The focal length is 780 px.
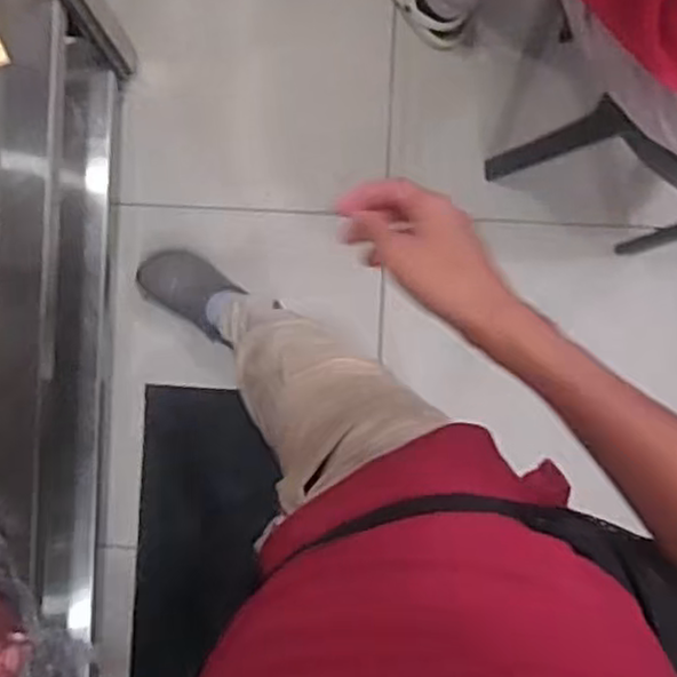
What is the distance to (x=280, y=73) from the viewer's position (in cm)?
131.5

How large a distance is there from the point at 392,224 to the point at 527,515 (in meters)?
0.188

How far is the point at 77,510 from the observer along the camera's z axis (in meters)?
1.181

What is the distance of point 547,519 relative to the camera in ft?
1.422

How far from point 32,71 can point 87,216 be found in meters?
0.384

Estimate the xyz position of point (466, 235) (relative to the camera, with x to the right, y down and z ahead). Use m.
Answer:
(0.072, -0.066, 0.481)

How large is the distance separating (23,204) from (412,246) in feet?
1.735

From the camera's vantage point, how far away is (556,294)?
1.351 metres

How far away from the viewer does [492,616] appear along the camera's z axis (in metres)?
0.381

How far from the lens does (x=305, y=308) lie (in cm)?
132.6

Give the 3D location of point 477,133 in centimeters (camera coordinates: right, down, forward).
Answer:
(22.5, -35.9, 134.2)

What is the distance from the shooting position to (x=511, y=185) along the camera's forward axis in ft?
4.384

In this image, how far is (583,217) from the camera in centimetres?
135.8

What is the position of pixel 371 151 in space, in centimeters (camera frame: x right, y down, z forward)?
(4.6, -32.7, 132.2)

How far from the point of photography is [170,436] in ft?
4.110

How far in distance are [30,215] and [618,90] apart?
0.674 meters
